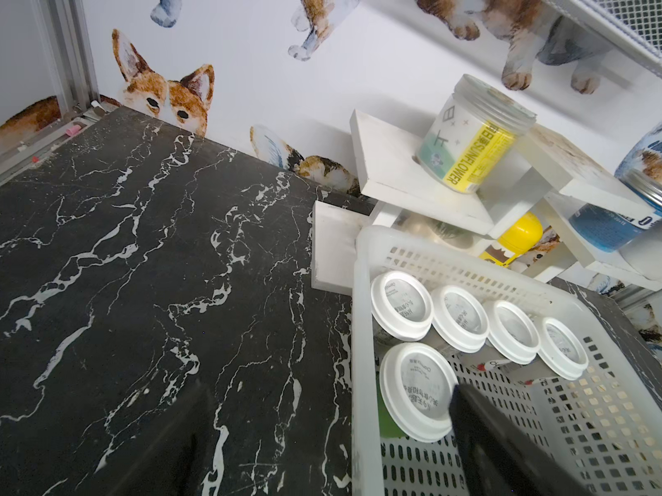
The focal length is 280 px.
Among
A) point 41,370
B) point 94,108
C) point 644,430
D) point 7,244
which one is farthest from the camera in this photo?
point 94,108

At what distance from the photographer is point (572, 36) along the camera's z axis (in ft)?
1.182

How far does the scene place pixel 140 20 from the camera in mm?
386

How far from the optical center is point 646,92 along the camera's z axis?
15.64 inches

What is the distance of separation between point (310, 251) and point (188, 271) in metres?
0.156

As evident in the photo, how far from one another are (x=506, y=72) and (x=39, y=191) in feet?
1.986

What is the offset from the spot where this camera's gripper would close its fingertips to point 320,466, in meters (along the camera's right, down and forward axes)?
(-0.010, 0.128, 0.147)

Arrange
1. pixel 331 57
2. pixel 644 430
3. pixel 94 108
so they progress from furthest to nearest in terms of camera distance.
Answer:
pixel 94 108, pixel 331 57, pixel 644 430

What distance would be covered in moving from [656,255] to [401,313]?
13.65 inches

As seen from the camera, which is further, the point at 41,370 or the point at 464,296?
the point at 464,296

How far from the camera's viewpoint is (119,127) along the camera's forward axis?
1.338 feet

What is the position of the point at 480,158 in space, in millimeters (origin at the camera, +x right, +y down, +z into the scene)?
(151, -84, 275)

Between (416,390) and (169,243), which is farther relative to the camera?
(169,243)

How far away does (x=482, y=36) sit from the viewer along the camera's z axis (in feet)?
1.209

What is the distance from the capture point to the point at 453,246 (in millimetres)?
361

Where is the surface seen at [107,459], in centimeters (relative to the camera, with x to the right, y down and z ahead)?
(-15.7, 13.9, 19.9)

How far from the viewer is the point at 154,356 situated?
0.248 metres

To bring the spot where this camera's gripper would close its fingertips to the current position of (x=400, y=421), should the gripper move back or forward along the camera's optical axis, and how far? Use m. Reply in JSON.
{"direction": "forward", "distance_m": 0.119}

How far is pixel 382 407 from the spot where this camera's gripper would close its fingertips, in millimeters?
167

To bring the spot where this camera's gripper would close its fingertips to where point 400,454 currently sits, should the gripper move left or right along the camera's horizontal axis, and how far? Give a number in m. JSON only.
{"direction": "right", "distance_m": 0.066}

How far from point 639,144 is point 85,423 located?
30.70 inches

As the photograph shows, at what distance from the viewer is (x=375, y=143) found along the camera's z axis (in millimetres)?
304

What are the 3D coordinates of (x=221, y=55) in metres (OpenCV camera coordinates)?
(-0.162, -0.268, 0.407)

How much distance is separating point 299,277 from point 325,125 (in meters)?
0.253

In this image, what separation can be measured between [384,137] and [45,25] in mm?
463

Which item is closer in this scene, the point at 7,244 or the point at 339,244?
the point at 7,244

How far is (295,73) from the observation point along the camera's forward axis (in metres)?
0.416
